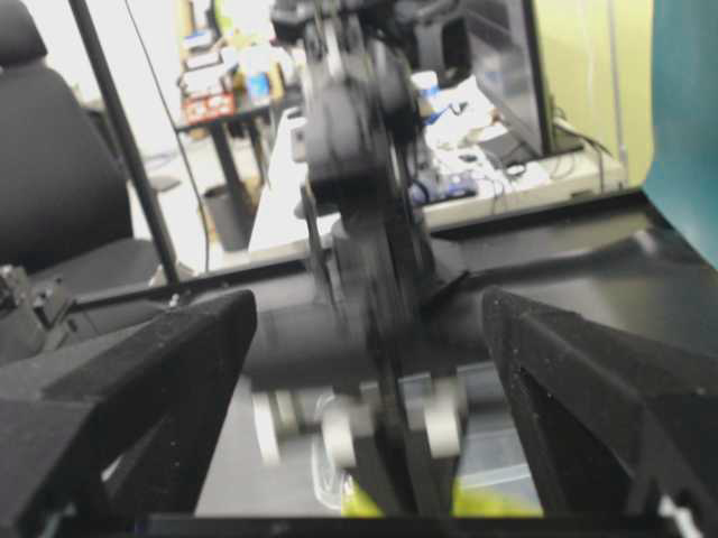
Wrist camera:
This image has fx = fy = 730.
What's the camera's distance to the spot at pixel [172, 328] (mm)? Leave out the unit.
114
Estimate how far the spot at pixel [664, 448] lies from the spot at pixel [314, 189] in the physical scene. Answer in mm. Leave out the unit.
252
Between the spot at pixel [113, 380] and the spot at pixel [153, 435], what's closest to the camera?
spot at pixel [113, 380]
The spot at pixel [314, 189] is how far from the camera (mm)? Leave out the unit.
320
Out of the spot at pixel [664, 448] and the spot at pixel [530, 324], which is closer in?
spot at pixel [664, 448]
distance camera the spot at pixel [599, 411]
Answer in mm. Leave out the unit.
98
